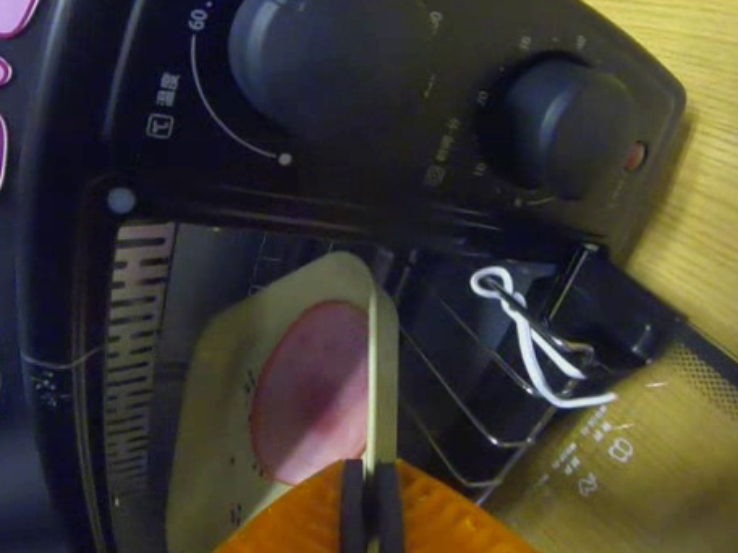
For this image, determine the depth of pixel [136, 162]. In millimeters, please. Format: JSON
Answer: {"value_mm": 85}
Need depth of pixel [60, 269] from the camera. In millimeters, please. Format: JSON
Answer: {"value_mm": 88}
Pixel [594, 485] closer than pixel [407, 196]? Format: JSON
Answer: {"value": false}
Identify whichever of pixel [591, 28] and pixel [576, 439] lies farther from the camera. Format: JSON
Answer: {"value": "pixel [576, 439]"}
